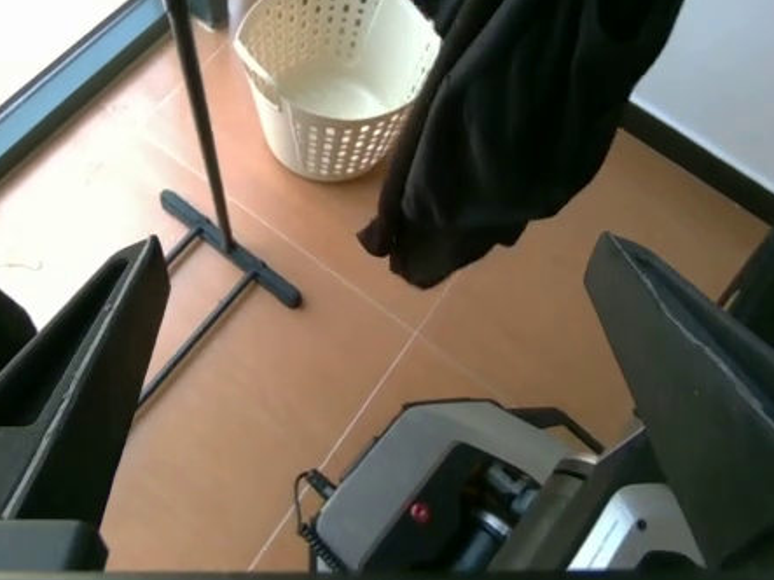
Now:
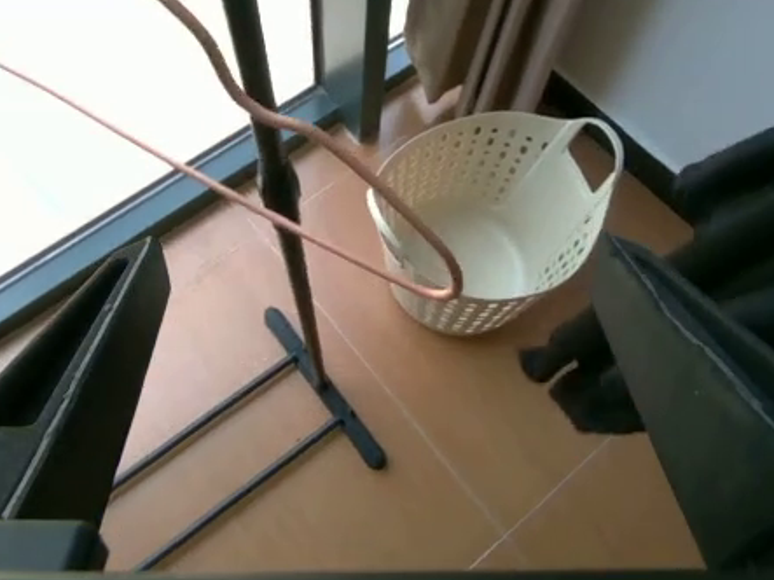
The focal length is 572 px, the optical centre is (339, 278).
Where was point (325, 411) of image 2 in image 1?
[237, 270]
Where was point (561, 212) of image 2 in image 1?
[405, 49]
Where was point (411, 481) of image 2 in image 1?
[327, 310]
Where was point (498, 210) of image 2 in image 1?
[353, 66]
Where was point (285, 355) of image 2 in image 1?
[188, 230]
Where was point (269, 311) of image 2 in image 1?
[165, 193]
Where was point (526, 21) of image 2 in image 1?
out of view
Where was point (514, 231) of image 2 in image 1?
[369, 81]
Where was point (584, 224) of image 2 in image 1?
[425, 52]
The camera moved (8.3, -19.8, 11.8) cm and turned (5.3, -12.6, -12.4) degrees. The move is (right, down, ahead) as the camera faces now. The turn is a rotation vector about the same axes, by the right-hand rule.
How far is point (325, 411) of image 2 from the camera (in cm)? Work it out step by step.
Match in image 1: (237, 270)
Lens distortion: small
Without the rotation = (237, 270) rotated by (-5.3, 12.6, 12.4) degrees = (361, 315)
Parallax in y = 315 − 411 = -96 px
Pixels from centre = 315 − 278 = 37 px
Depth = (focal length × move down − pixels from centre × move ahead) / parallax = (572 × (-19.8) − 37 × 11.8) / (-96) = (-11325.6 − 436.6) / (-96) = -11762.2 / (-96) = 122.5 cm
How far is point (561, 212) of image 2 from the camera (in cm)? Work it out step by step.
Match in image 1: (405, 49)
Lens distortion: small
Without the rotation = (405, 49) rotated by (-5.3, 12.6, 12.4) degrees = (577, 130)
Parallax in y = 130 − 212 = -82 px
Pixels from centre = 130 − 278 = -148 px
Depth = (focal length × move down − pixels from centre × move ahead) / parallax = (572 × (-19.8) − (-148) × 11.8) / (-82) = (-11325.6 − (-1746.4)) / (-82) = -9579.2 / (-82) = 116.8 cm
